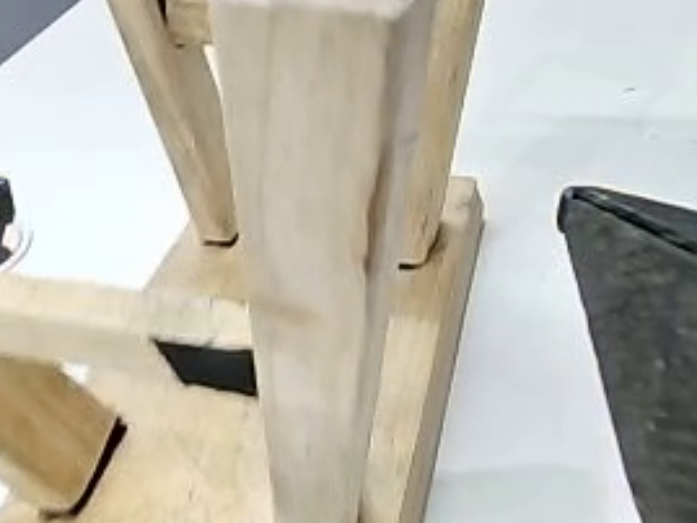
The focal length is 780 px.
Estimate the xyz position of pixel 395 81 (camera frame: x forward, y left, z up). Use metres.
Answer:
(0.087, -0.005, 0.020)

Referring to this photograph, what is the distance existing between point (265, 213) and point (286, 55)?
0.03m

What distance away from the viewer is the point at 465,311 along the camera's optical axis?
0.35 metres

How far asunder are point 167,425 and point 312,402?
157 mm

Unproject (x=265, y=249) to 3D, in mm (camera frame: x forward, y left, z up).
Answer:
(115, 12, 2)

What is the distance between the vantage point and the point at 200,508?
0.876ft

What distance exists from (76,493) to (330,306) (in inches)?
7.07

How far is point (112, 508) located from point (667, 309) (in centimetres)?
23.5

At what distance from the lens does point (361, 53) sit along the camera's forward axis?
0.276ft

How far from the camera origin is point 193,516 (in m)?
0.27

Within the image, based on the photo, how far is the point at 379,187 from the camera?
0.10 metres

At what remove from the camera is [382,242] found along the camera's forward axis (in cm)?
10.9

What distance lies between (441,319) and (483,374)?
0.03 m

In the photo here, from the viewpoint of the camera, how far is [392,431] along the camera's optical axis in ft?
0.92

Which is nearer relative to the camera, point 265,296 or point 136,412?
point 265,296

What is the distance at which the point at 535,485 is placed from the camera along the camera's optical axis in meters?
0.29

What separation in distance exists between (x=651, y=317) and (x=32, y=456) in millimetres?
215

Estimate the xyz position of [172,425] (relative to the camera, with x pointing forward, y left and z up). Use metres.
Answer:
(0.291, 0.064, -0.059)

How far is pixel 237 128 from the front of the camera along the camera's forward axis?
0.10m
